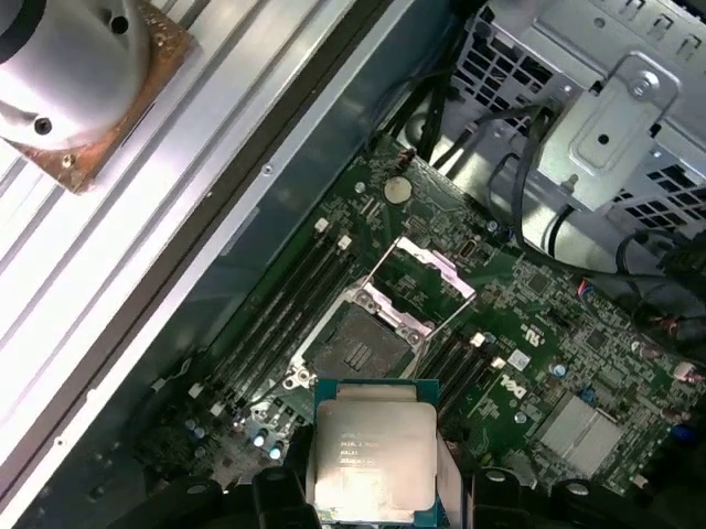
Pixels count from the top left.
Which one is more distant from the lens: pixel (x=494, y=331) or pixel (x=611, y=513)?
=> pixel (x=494, y=331)
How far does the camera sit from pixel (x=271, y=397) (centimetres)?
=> 32.3 cm
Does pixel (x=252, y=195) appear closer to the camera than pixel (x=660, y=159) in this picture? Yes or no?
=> yes
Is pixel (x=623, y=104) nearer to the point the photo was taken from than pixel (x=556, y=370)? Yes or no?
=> yes
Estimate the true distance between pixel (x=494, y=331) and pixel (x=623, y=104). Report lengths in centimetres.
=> 16.5 cm
